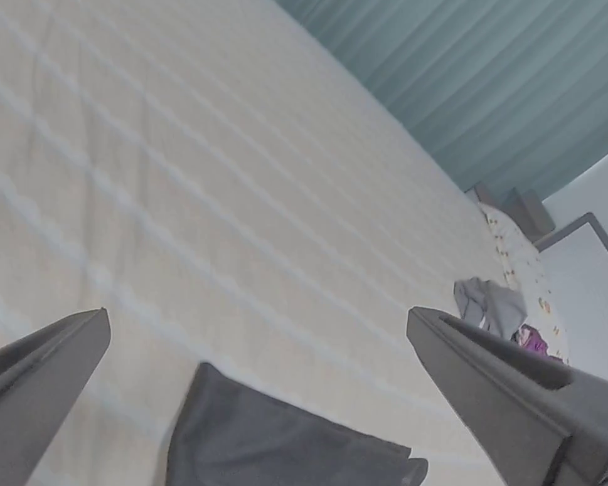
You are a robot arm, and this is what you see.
Prompt: please estimate depth for pixel (295, 345)
Use centimeters.
Response: 37.3

Prompt: distance from camera to pixel (261, 172)? Use centimeters.
Response: 46.8

Prompt: Tell me the distance from the viewpoint to pixel (534, 96). Use centimeters.
Response: 136.6

Prompt: distance camera pixel (301, 267)
Use centimeters.
Response: 43.9

